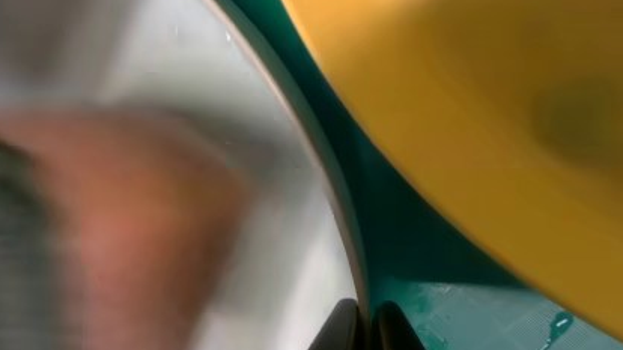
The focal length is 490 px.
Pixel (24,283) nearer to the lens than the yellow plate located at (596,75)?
no
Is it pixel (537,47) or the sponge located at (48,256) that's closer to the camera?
pixel (537,47)
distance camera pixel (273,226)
0.116 metres
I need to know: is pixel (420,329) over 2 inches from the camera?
yes
